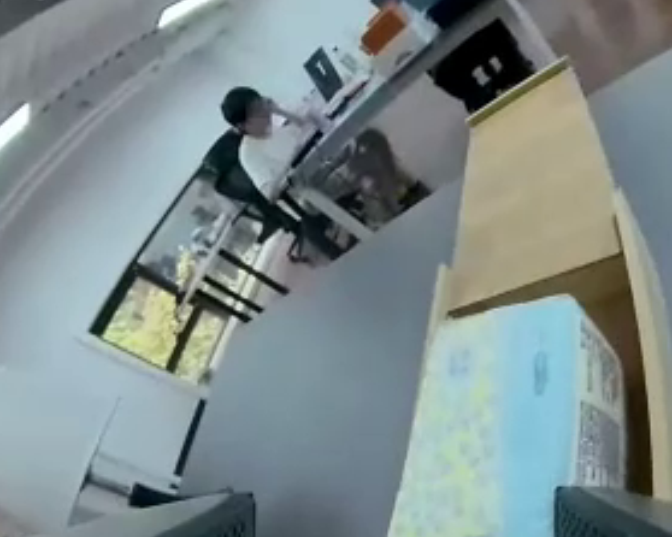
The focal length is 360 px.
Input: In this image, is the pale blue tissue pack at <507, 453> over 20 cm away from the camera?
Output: no
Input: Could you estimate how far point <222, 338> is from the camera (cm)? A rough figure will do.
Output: roughly 390 cm
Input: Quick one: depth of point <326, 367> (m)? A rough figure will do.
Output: roughly 0.44 m
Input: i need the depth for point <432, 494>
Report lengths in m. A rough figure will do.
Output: roughly 0.13 m
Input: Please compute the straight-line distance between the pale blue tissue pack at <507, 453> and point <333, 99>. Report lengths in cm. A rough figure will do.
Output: roughly 162 cm
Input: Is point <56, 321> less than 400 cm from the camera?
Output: yes
